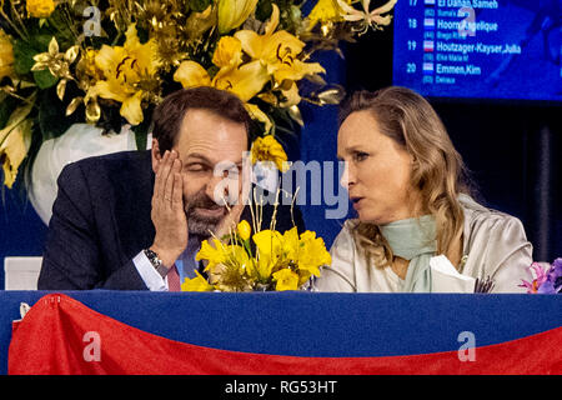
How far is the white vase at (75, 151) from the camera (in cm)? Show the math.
Edge pixels: (33, 208), (129, 127)
Physical span: about 33.4 cm
Span in pixels = sqrt((129 - 33)^2 + (208 - 127)^2) = 126 px
Focal length: about 1650 px
Distance = focal length * physical span / span in pixels = 1650 * 33.4 / 126 = 437.4 cm
